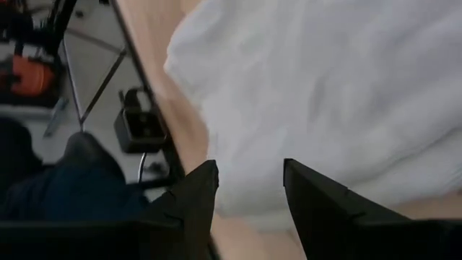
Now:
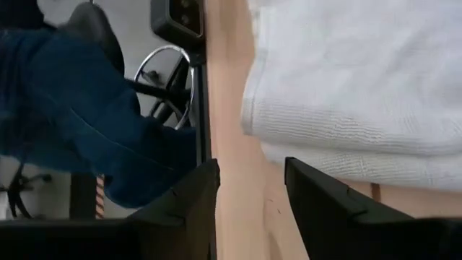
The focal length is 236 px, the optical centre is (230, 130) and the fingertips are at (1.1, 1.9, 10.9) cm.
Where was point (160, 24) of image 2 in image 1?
[127, 144]
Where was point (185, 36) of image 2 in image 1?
[151, 145]
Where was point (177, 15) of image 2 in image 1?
[139, 131]
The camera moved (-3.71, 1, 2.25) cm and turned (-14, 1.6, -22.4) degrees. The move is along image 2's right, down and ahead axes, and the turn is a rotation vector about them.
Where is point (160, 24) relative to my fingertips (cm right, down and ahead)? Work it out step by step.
In image 1: (127, 144)
Lens distortion: small
Without the rotation = (127, 144) rotated by (14, -1.6, 22.4) degrees = (129, 43)
Shift in x = 129 − 160 = -31 px
Pixels from centre = 129 − 230 = -101 px
Depth = (focal length × move right − pixels from centre × move ahead) / shift = (236 × (-3.71) − (-101) × 2.25) / (-31) = (-875.56 − (-227.25)) / (-31) = -648.31 / (-31) = 20.9 cm
Right of the camera = (x − centre x) × depth / focal length = (160 − 230) × 20.9 / 236 = -6.2 cm
Down from the camera = (y − centre y) × depth / focal length = (24 − 130) × 20.9 / 236 = -9.4 cm
From the fingertips = (right, down, depth) − fingertips = (-6.2, -9.4, 20.9) − (1.1, 1.9, 10.9) = (-7.3, -11.3, 10.0) cm
Between the fingers? no
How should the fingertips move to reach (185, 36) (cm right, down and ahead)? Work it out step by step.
In image 1: (151, 145)
Lens distortion: small
Without the rotation = (151, 145) rotated by (14, -1.6, 22.4) degrees = (153, 54)
Shift in x = 153 − 185 = -32 px
Pixels from centre = 153 − 230 = -77 px
Depth = (focal length × move right − pixels from centre × move ahead) / shift = (236 × (-3.71) − (-77) × 2.25) / (-32) = (-875.56 − (-173.25)) / (-32) = -702.31 / (-32) = 21.9 cm
Right of the camera = (x − centre x) × depth / focal length = (185 − 230) × 21.9 / 236 = -4.2 cm
Down from the camera = (y − centre y) × depth / focal length = (36 − 130) × 21.9 / 236 = -8.7 cm
From the fingertips = (right, down, depth) − fingertips = (-4.2, -8.7, 21.9) − (1.1, 1.9, 10.9) = (-5.3, -10.6, 11.0) cm
Between the fingers? no
